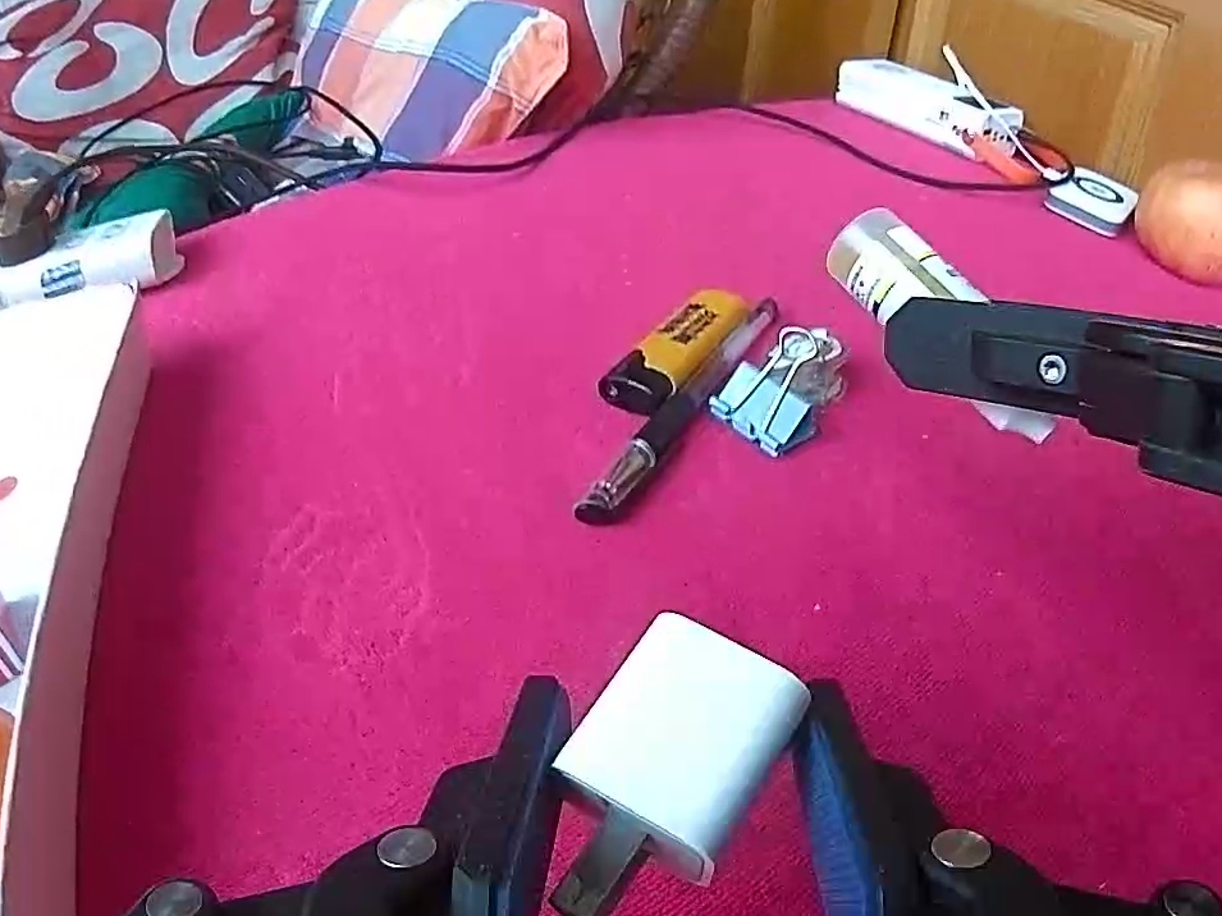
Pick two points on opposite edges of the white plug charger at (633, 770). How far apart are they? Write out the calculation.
True size: about 2.4 cm
Opposite edges: (571, 735), (732, 827)
Size in the image = sqrt((732 - 571)^2 + (827 - 735)^2) = 185 px
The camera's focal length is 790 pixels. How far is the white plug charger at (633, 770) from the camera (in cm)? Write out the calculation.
Depth = focal length * true size / size in the image = 790 * 2.4 / 185 = 10.2 cm
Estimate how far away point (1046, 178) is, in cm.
49.9
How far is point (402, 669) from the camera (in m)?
0.190
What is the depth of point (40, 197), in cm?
28.1
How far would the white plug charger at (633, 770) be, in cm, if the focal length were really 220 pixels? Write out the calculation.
Depth = focal length * true size / size in the image = 220 * 2.4 / 185 = 2.9 cm
